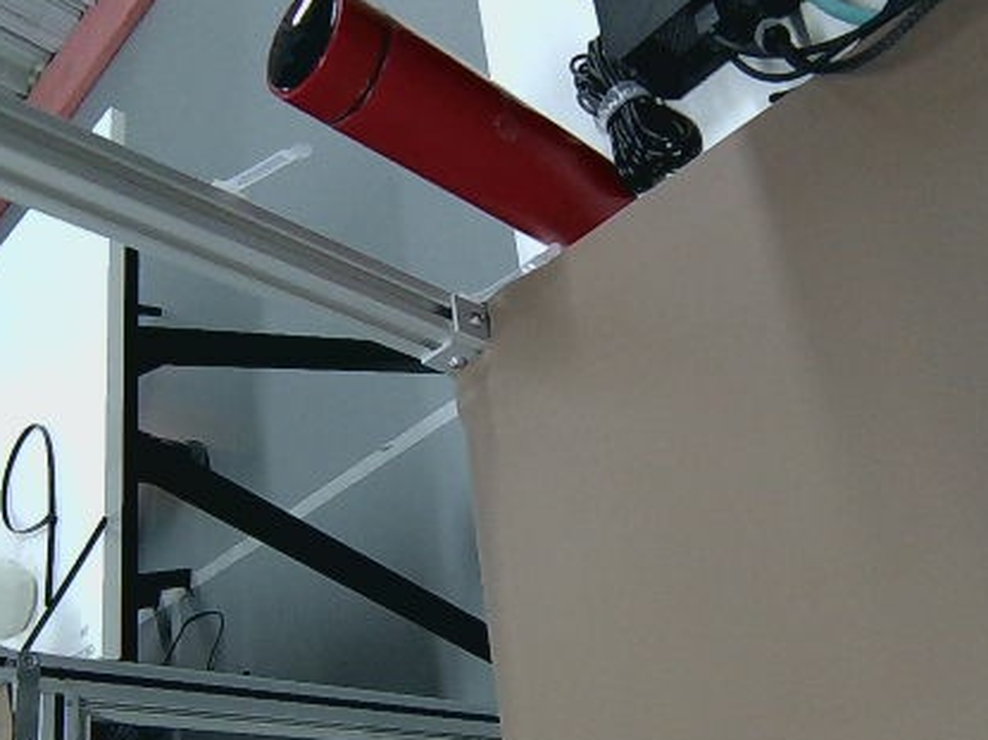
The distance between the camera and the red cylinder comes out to 24 in.
